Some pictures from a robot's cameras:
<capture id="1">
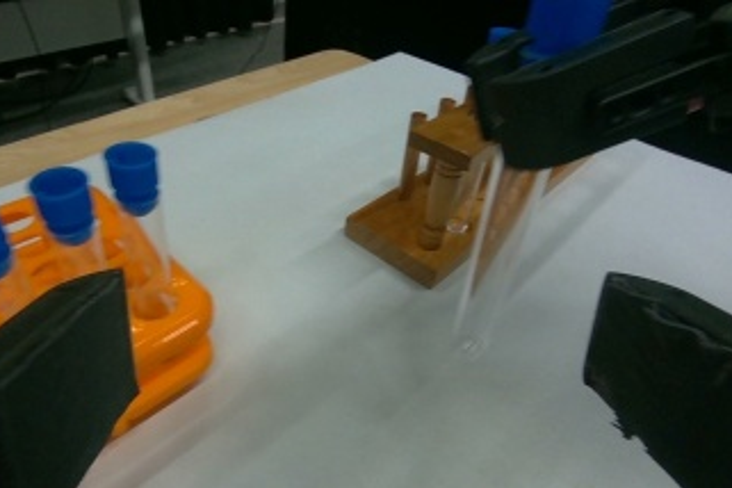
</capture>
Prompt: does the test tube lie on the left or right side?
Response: left

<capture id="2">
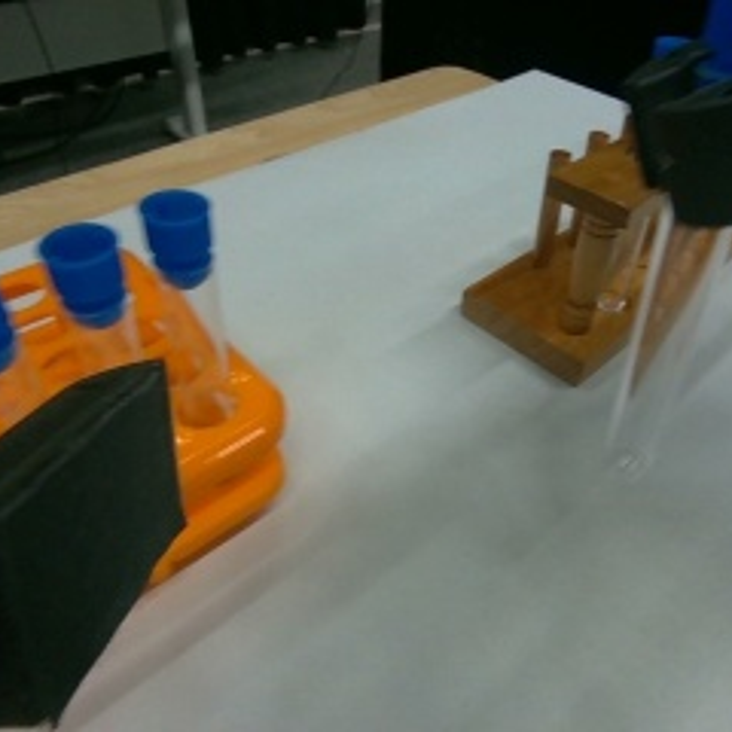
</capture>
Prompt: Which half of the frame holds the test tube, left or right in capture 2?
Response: left

